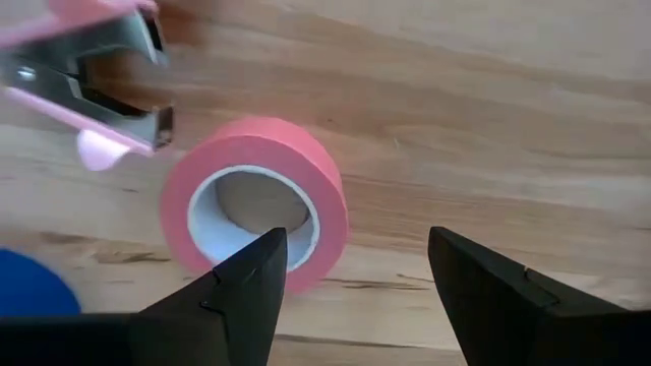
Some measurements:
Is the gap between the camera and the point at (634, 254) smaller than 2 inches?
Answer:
nope
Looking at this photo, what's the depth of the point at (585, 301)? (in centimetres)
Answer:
approximately 6.0 centimetres
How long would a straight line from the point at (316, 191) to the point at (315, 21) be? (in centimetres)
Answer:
approximately 5.2 centimetres
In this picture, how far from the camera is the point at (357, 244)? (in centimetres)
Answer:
approximately 13.2 centimetres
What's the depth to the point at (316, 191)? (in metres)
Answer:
approximately 0.105 metres
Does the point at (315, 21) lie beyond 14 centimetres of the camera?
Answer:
nope
